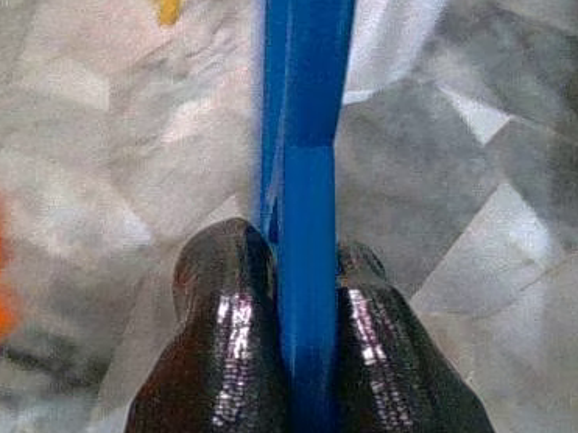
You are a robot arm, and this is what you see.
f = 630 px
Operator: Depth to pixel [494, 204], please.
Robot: 1.042 meters.
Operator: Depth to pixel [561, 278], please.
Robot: 0.980 meters.
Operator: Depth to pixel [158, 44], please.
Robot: 1.130 meters.
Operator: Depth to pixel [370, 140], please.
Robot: 1.077 meters.
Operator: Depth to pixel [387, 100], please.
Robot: 1.140 meters.
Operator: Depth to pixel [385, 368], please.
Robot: 0.063 meters.
